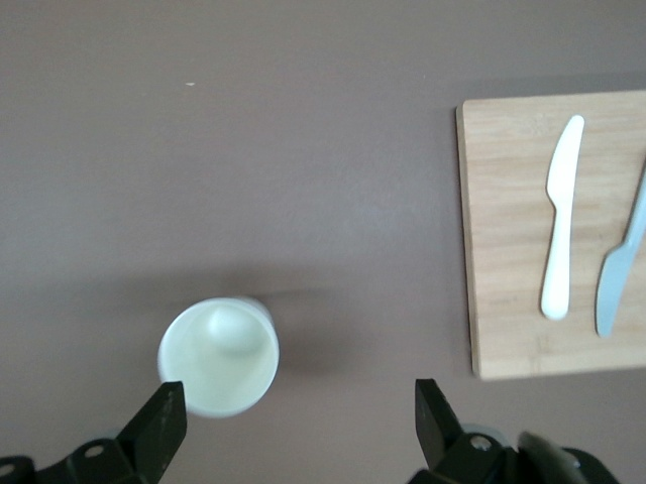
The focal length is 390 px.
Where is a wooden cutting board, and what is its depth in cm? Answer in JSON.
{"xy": [508, 136], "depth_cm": 33.0}
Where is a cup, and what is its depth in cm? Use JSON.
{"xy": [218, 347], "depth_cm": 31.9}
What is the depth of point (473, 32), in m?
0.342
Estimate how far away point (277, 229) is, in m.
0.335
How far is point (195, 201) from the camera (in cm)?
33.1
